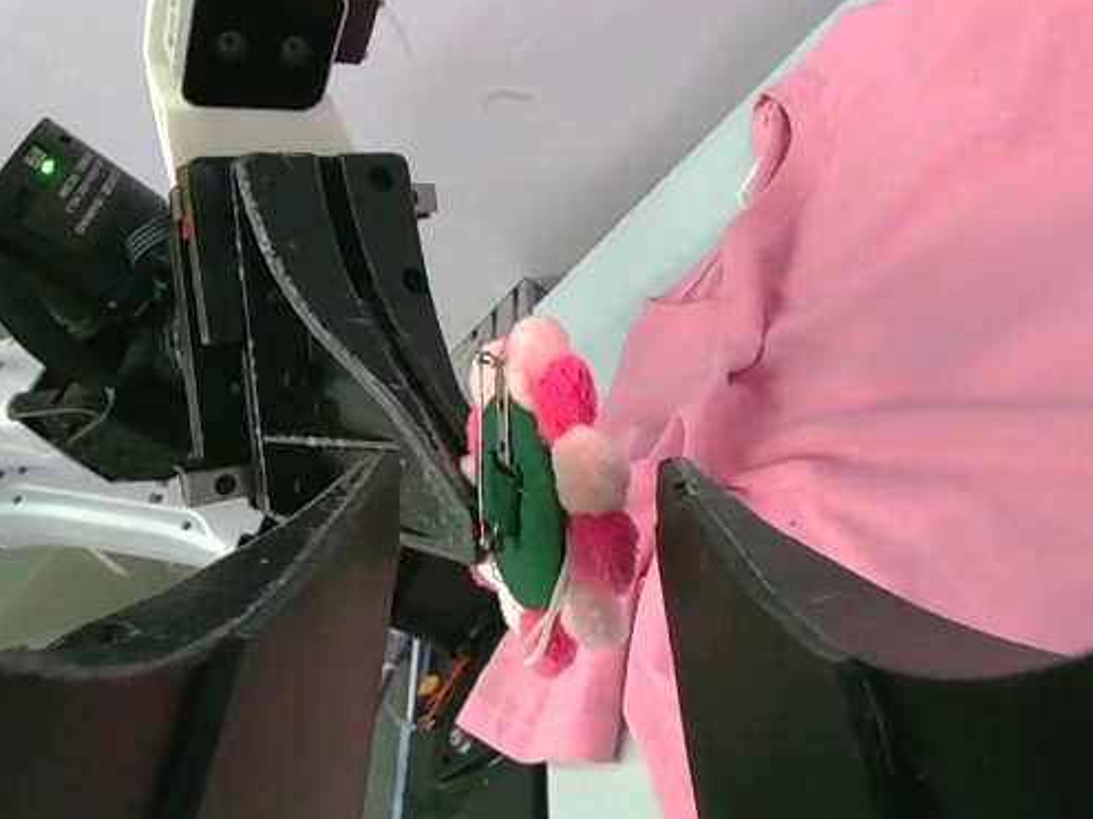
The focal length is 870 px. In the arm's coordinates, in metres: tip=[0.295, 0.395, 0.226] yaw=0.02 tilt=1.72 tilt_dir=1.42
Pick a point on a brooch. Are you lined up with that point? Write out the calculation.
Brooch: pixel (546, 502)
Where the gripper would land if it went straight down: (536, 477)
Gap right in the image ≈ -0.002 m
Gap up in the image ≈ -0.001 m
Image right, in the arm's axes = (cos(yaw), sin(yaw)) = (cos(0.02), sin(0.02)) = (1.000, 0.020)
Image up, in the arm's axes = (-sin(yaw), cos(yaw)) = (-0.020, 1.000)
Move = gap right × image right + gap up × image up = -0.002 × (1.000, 0.020) + (-0.001) × (-0.020, 1.000) = (-0.002, -0.001) m
New position = tip + move = (0.295, 0.395) + (-0.002, -0.001) = (0.293, 0.394) m
Distance to move = √((-0.002)² + (-0.001)²) = 0.002 m
Lined up (within 0.02 m)? 0.002 < 0.02, so yes
